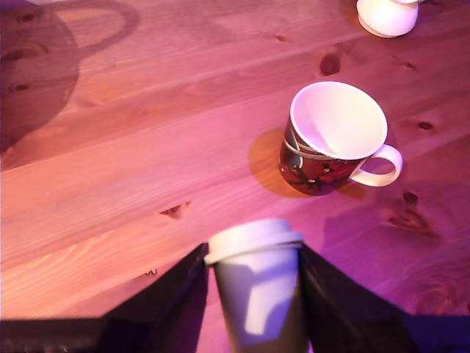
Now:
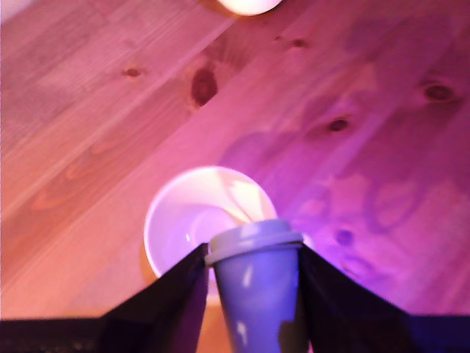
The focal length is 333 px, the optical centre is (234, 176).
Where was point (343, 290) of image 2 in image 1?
on the gripper
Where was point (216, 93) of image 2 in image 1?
[338, 72]
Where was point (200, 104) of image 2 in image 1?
[324, 74]
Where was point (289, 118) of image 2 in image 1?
[389, 107]
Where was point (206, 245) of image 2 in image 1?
on the gripper
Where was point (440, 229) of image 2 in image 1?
out of view
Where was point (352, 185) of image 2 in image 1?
[425, 167]
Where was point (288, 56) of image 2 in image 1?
[399, 70]
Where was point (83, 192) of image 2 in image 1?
[223, 94]
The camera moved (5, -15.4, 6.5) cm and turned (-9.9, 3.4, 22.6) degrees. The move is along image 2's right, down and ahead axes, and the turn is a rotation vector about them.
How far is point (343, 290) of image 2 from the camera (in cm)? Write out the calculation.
Match in image 1: it moves with the camera, so can't triangulate
Depth ~ 9.0 cm
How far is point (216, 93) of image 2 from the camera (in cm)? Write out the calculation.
Match in image 1: (338, 72)
Lens distortion: small
With the camera's turn undone = (338, 72) rotated by (9.9, -3.4, -22.6) degrees = (262, -24)
Disparity in y = -24 - 93 = -117 px
Pixels from centre = -24 - 176 = -200 px
Depth = (focal length * move down - pixels from centre * move ahead) / disparity = (333 * (-15.4) - (-200) * 6.5) / (-117) = (-5128.2 - (-1300)) / (-117) = -3828.2 / (-117) = 32.7 cm
